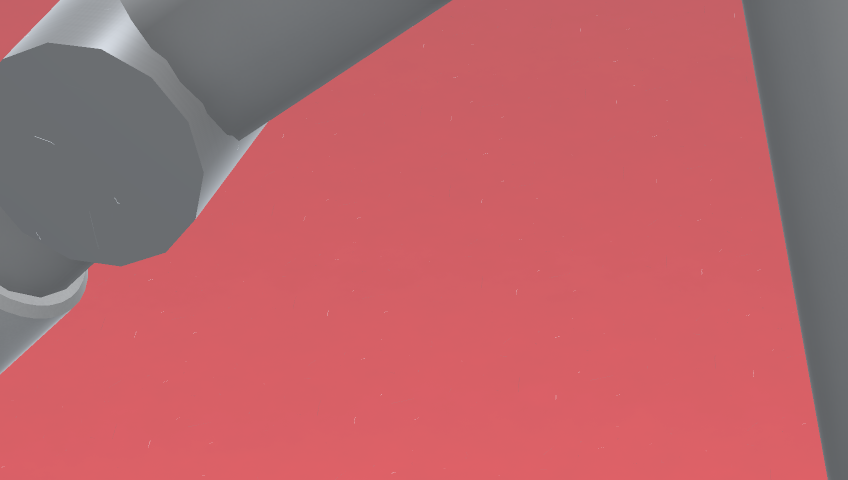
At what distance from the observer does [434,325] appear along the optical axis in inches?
105.54

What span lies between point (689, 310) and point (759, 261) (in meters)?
0.129

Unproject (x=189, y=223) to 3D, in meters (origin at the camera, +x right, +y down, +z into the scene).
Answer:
(-0.070, -0.005, 0.757)

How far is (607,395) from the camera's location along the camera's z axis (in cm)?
255.9

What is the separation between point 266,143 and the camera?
304.0 centimetres

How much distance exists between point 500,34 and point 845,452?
2.562m

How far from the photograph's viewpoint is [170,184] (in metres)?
0.752

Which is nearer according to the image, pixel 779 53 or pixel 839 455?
pixel 779 53

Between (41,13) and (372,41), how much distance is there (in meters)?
2.697

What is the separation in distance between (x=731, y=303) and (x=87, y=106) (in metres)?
2.003

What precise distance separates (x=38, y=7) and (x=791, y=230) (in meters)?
2.763

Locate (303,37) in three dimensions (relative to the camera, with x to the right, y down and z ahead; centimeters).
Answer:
(-3.4, -5.8, 72.5)

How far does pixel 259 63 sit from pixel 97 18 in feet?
0.178

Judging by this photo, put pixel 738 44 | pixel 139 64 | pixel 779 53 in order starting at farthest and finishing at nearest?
pixel 738 44
pixel 139 64
pixel 779 53

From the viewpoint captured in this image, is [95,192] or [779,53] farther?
[95,192]

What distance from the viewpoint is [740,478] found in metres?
2.431

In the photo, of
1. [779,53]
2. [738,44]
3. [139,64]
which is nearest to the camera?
[779,53]

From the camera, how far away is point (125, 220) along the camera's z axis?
0.763 m

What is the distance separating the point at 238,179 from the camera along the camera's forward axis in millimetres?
2966

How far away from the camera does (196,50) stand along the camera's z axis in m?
0.739

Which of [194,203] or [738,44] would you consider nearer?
[194,203]

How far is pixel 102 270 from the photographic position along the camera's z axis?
2797mm

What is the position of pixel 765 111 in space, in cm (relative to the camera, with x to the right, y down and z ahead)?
(9.4, -3.5, 70.0)
